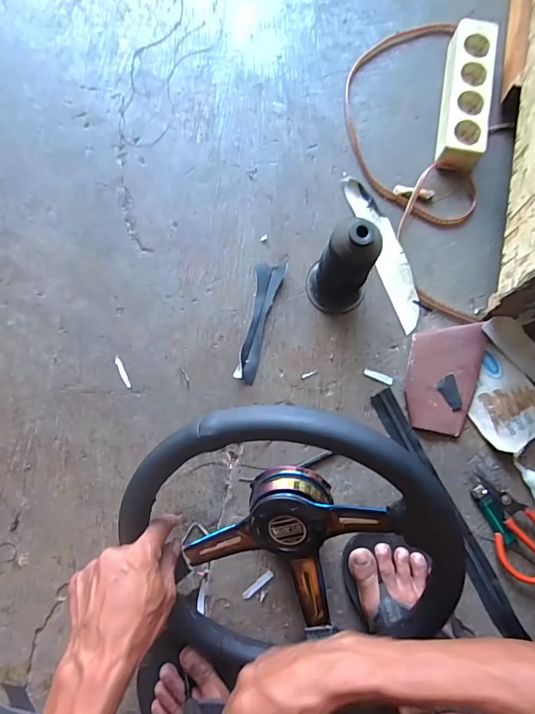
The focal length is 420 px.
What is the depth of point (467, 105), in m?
0.56
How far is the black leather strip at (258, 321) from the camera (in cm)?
55.3
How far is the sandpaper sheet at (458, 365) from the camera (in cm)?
55.1
